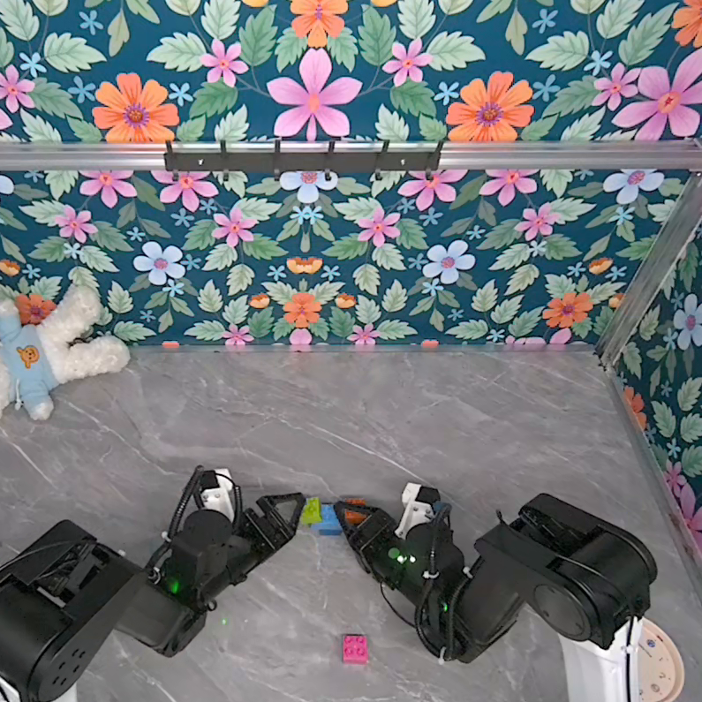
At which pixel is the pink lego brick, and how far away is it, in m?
(357, 648), 0.857 m
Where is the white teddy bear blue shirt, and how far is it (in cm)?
(19, 366), 109.9 cm
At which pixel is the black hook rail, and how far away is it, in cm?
(333, 161), 92.9 cm
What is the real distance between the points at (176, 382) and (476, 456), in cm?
54.0
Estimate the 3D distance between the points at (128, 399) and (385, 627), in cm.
58.2
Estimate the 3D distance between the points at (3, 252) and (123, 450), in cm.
39.4
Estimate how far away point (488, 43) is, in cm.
84.5
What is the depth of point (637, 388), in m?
1.19
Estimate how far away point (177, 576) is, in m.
0.75
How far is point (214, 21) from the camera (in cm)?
82.1
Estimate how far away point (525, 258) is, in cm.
111.4
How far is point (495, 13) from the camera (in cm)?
81.3
